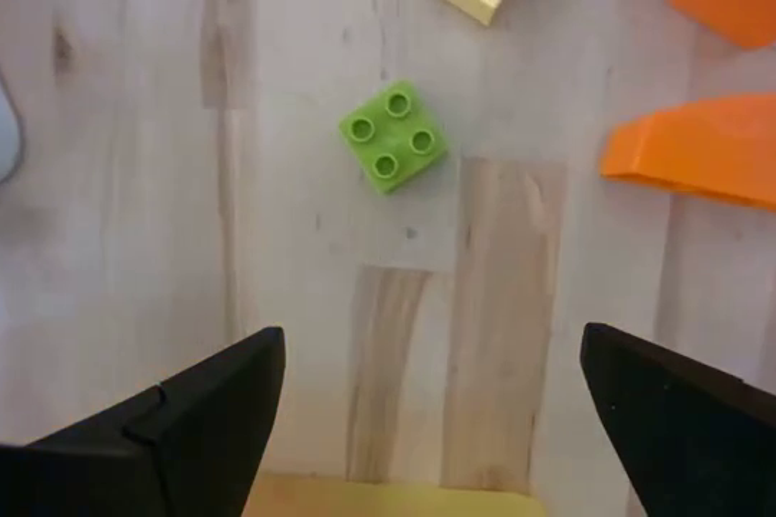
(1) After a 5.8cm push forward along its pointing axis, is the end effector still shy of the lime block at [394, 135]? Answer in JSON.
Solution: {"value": true}
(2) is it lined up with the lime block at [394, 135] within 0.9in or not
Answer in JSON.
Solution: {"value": false}
